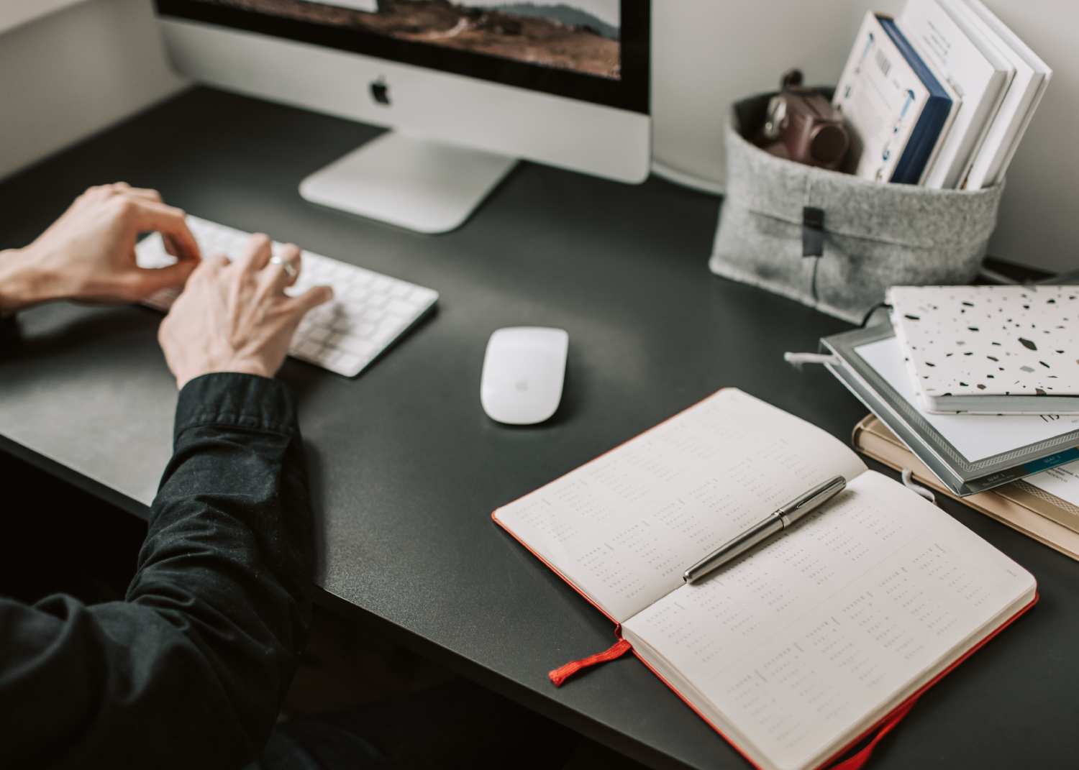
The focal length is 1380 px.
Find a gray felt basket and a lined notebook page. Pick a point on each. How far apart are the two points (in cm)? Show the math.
Gray felt basket: pixel (839, 228), depth ≈ 109.6 cm
Lined notebook page: pixel (673, 496), depth ≈ 97.4 cm
Difference across the image ≈ 24.9 cm
Depth difference = 109.6 − 97.4 = 12.2 cm
Distance = √(difference across the image² + depth difference²) = √(24.9² + 12.2²) = 27.7 cm
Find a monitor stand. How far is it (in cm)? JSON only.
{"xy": [408, 181], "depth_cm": 136.4}
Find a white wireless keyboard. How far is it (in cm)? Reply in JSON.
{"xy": [330, 321], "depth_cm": 117.1}
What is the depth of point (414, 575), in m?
0.959
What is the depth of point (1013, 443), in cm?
95.8
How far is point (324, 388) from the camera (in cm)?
111.5
